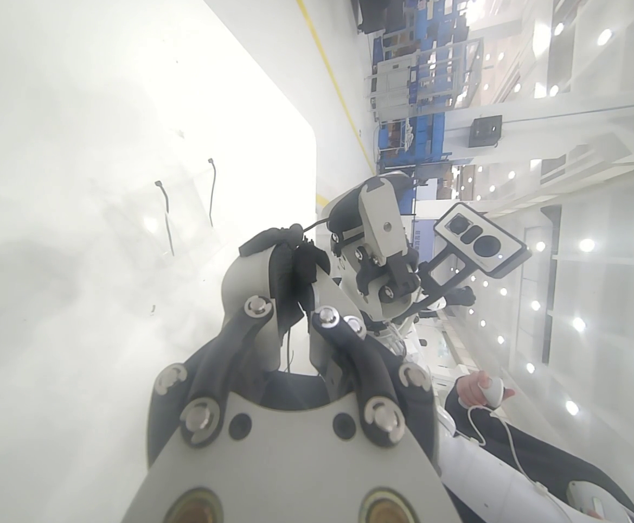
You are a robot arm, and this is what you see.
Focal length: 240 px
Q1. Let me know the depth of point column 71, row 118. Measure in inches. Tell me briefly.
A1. Depth: 7.1 inches.

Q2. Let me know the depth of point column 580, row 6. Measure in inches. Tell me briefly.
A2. Depth: 157.3 inches.

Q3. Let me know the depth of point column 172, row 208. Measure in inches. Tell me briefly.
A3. Depth: 10.8 inches.

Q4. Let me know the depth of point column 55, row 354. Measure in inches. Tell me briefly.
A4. Depth: 7.2 inches.

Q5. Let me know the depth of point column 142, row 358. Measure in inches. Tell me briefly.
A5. Depth: 10.0 inches.

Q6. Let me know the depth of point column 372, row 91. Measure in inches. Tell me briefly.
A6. Depth: 182.0 inches.

